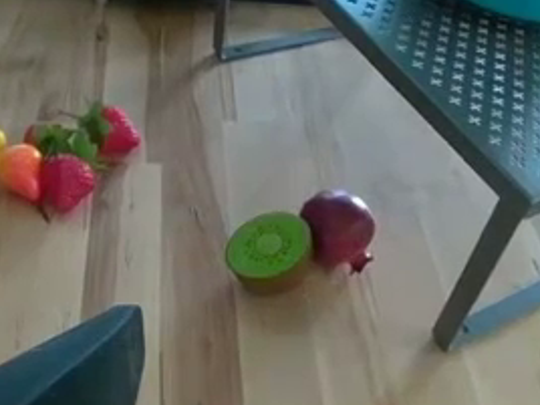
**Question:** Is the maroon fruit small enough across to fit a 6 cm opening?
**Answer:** Yes

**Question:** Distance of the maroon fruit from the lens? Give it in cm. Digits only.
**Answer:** 39.4

